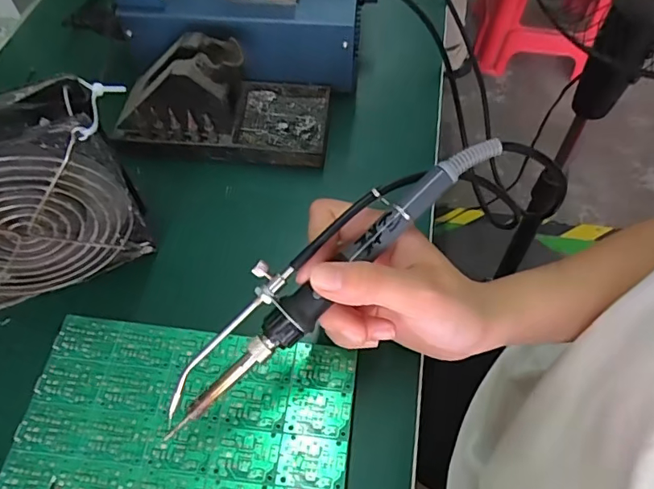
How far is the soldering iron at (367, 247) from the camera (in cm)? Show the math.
Edges: (163, 440), (483, 141)
True span across the view ≈ 21.2 cm
Span in the image = √((483 - 163)² + (440 - 141)²) = 438 px
Focal length ≈ 510 px
Depth = focal length · true span / span in the image = 510 · 21.2 / 438 = 24.7 cm
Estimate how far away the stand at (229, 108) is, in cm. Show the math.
Edges: (128, 92), (328, 110)
True span across the view ≈ 15.0 cm
Span in the image = √((328 - 128)² + (110 - 92)²) = 201 px
Depth = focal length · true span / span in the image = 510 · 15.0 / 201 = 38.1 cm
